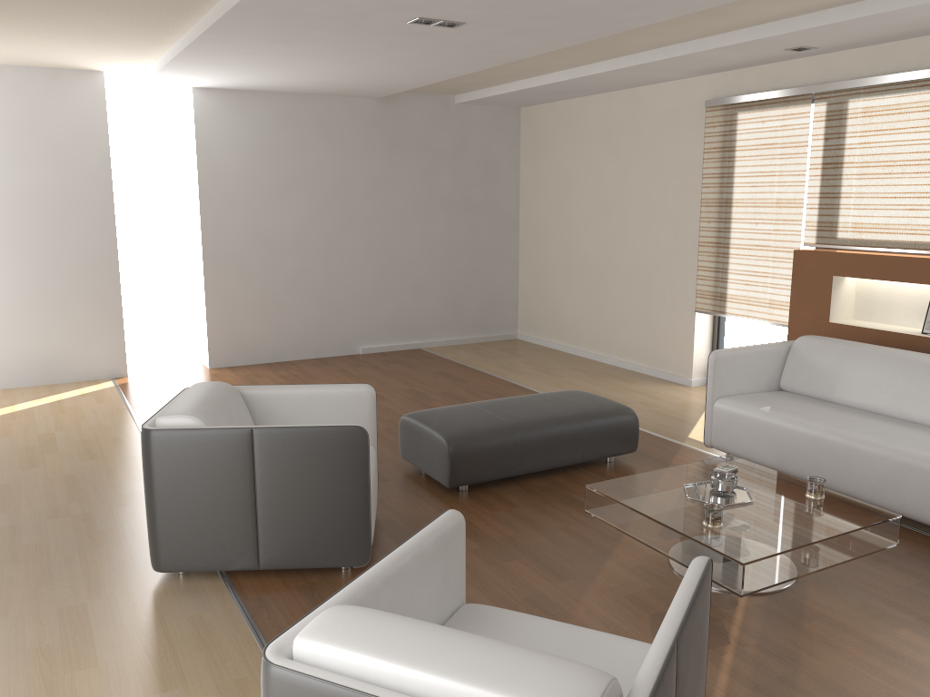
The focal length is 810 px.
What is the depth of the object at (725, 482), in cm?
351.1
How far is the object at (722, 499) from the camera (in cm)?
347.0
